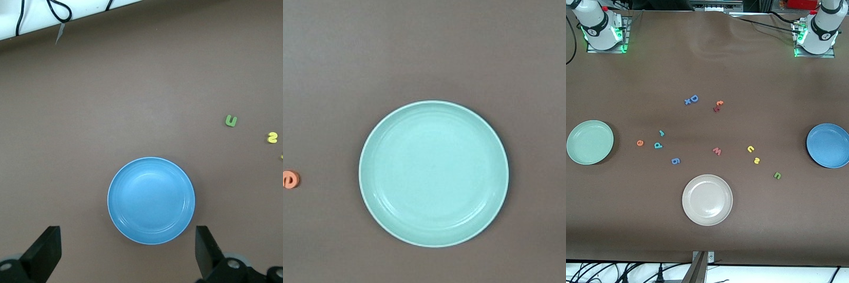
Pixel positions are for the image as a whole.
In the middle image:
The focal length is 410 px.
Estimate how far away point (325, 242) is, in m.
0.587
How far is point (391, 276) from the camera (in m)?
0.591
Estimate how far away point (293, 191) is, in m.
0.578
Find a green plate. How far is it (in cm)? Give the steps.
Location: (433, 173)
Edge pixels: (358, 174), (509, 174)
Size in pixels = 509 - 358 = 151 px
True size ≈ 20.1 cm
Depth = focal length * true size / size in pixels = 410 * 20.1 / 151 = 54.6 cm
